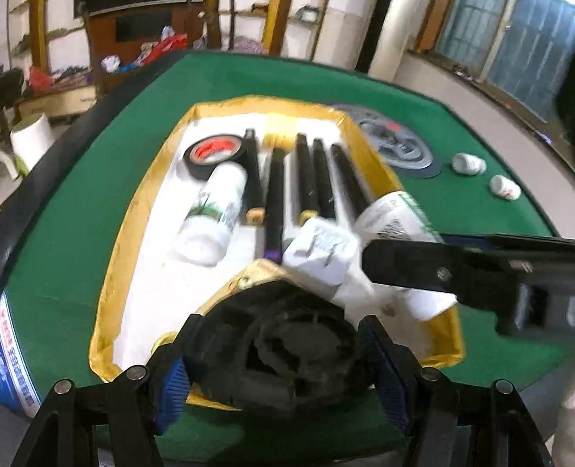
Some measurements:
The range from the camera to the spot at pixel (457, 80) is 130.3cm.
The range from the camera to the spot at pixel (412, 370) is 6.8cm.
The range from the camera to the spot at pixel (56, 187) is 19.4cm.
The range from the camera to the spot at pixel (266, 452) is 10.6cm.
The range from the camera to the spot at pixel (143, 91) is 37.1cm.
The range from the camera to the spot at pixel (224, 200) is 17.6cm.
